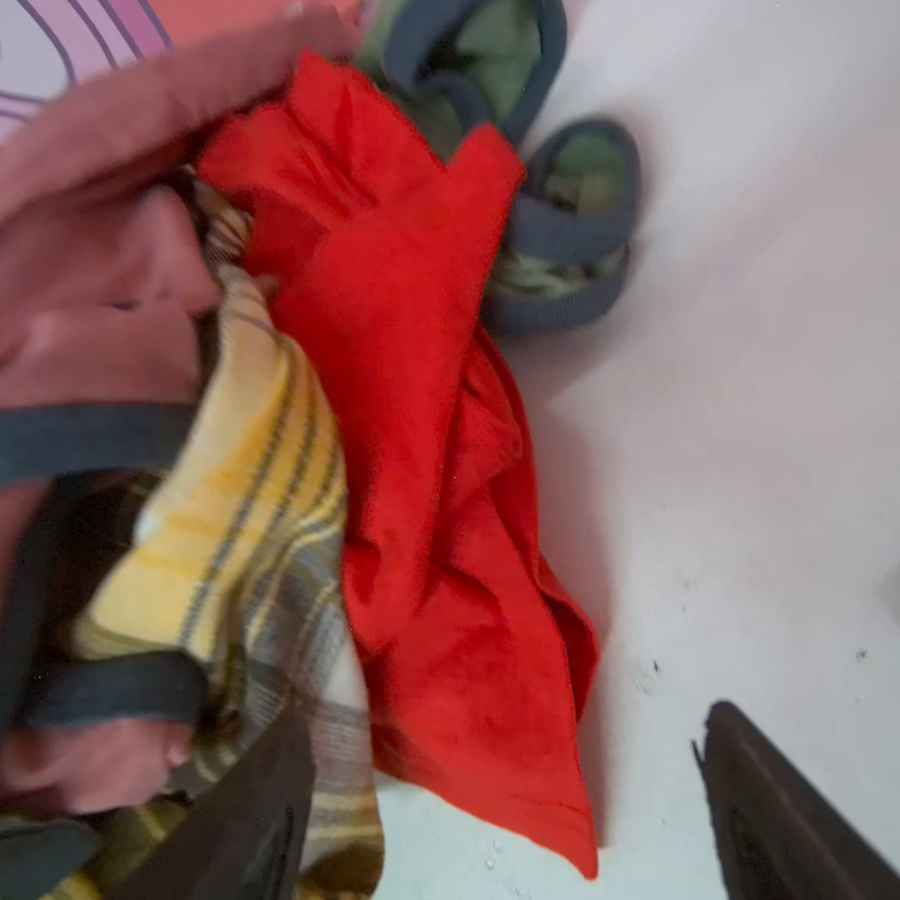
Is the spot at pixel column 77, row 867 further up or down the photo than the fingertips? down
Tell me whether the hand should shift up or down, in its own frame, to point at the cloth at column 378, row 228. up
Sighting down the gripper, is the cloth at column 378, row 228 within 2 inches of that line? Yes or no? no
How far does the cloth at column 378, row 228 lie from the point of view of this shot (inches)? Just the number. 7.0
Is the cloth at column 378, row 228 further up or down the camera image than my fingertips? up
